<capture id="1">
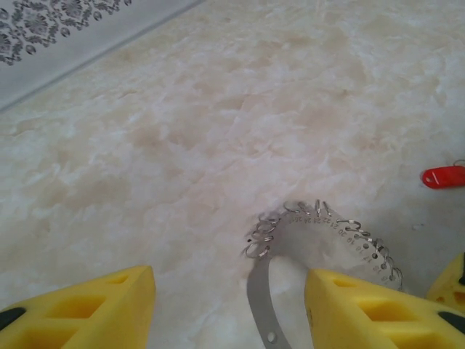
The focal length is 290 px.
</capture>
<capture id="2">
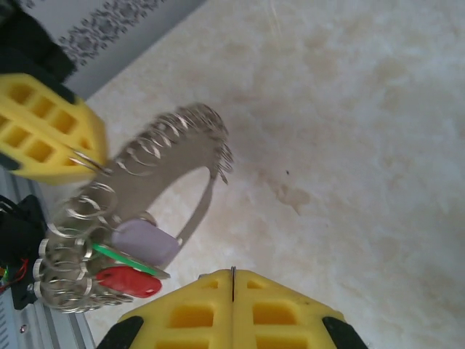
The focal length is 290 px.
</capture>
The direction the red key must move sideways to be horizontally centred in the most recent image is right.
